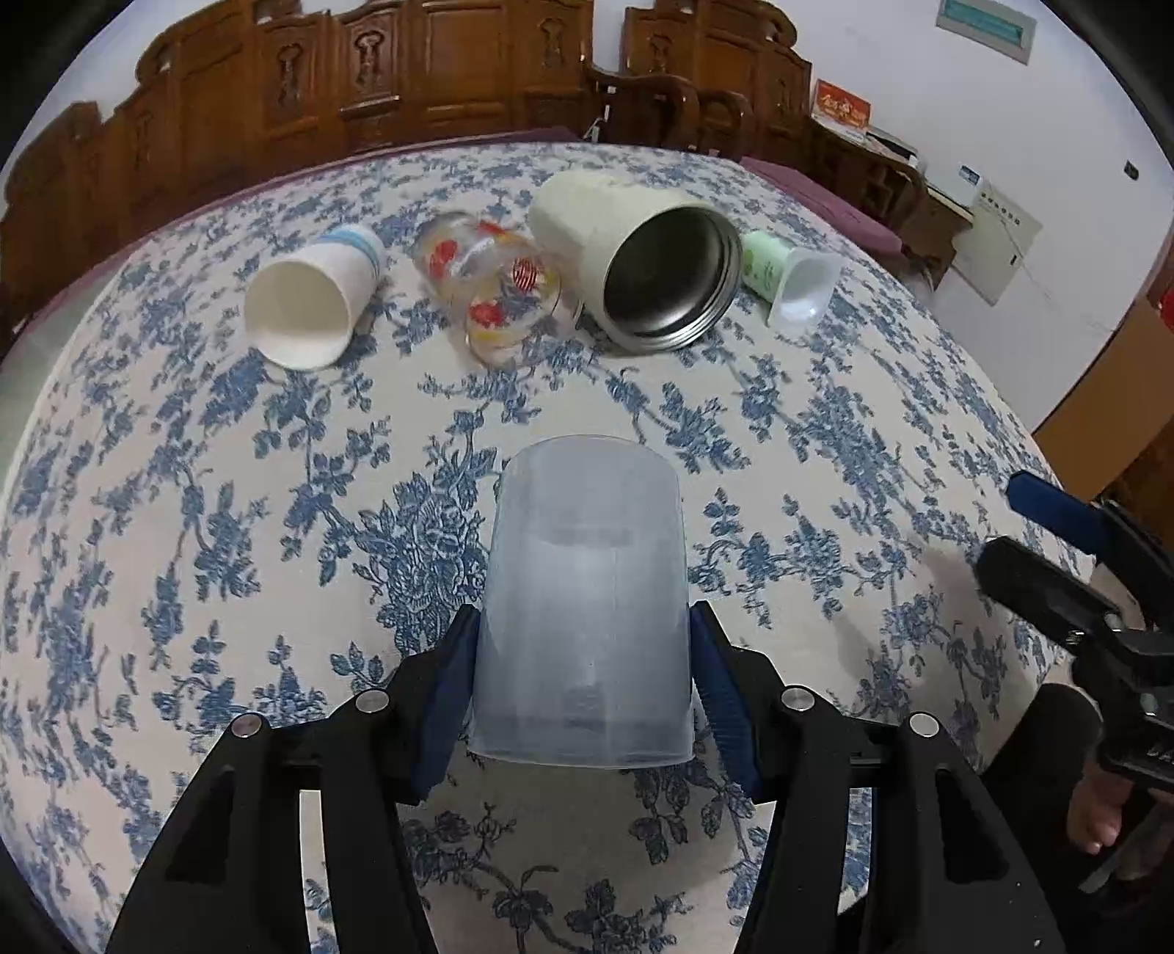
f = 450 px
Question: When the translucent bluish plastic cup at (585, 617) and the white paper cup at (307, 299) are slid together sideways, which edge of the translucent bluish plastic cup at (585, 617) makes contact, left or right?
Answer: Left.

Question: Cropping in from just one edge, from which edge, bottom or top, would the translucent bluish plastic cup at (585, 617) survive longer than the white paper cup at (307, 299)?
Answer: Top.

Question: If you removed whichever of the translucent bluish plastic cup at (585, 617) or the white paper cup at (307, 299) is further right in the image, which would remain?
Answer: The white paper cup.

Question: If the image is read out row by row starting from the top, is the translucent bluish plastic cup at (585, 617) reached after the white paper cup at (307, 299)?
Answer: Yes.

